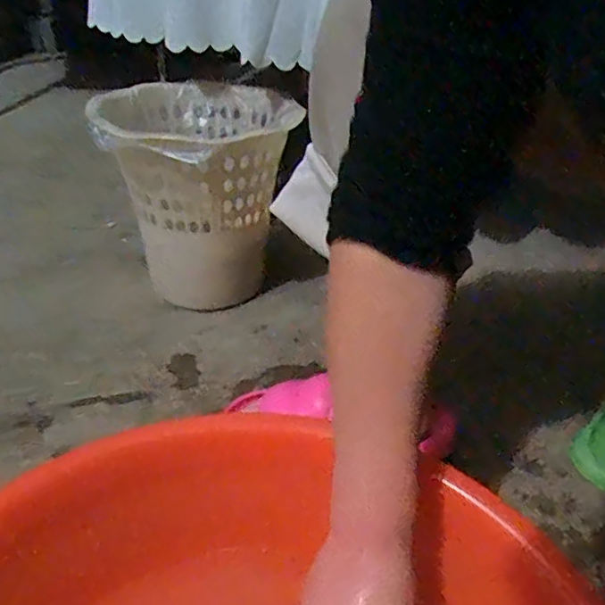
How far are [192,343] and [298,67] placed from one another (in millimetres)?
395

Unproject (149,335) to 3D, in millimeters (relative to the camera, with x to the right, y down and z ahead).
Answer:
(-207, 44, 755)

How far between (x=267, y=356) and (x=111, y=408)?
211 millimetres

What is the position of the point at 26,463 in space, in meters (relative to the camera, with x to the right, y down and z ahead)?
(-0.294, 0.171, 0.593)

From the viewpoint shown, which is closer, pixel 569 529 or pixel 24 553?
pixel 24 553

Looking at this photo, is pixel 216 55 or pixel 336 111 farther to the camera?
pixel 216 55

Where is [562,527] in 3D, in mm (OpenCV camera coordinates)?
(262, 227, 563)

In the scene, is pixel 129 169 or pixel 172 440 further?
pixel 129 169

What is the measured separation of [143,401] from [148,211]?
0.825 feet

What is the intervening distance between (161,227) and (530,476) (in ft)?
1.806

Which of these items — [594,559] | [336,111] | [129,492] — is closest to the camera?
[129,492]

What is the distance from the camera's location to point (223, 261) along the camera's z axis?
79.9cm

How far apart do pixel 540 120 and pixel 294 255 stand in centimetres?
56.7

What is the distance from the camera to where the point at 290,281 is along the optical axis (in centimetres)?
88.7

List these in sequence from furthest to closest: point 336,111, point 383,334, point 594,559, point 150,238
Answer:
point 150,238
point 594,559
point 336,111
point 383,334

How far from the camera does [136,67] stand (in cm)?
97.3

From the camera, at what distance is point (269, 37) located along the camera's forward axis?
0.719 m

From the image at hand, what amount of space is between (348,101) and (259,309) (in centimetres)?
42.0

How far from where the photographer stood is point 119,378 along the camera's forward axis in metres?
0.699

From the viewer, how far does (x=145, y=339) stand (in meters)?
0.751

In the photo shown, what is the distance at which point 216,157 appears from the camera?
2.118 ft

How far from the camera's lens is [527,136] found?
335 mm

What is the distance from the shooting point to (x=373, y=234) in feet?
1.198
